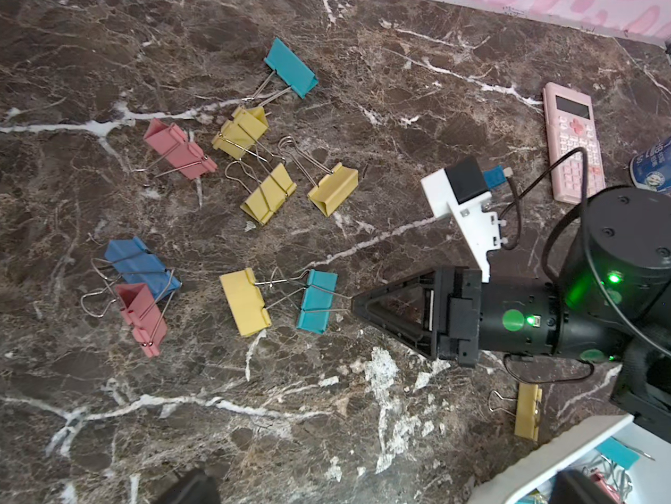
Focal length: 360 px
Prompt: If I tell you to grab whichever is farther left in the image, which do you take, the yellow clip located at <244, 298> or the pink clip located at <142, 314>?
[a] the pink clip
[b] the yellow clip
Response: [a] the pink clip

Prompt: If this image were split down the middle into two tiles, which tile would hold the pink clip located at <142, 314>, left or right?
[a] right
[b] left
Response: [b] left

